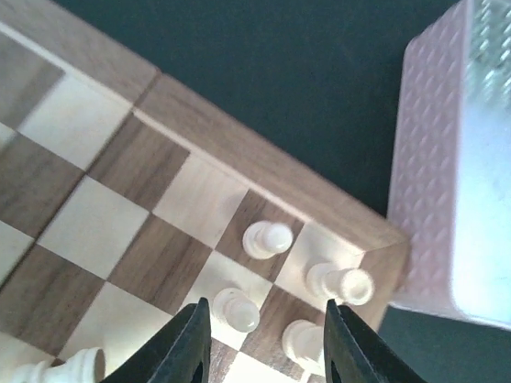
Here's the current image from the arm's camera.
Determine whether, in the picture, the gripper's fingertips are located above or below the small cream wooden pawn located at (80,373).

Above

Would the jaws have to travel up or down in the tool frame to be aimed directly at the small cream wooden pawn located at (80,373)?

down

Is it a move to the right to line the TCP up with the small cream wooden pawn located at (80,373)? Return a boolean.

False

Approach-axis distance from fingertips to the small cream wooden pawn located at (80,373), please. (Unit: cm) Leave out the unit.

0.8

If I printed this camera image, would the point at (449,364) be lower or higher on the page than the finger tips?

Lower

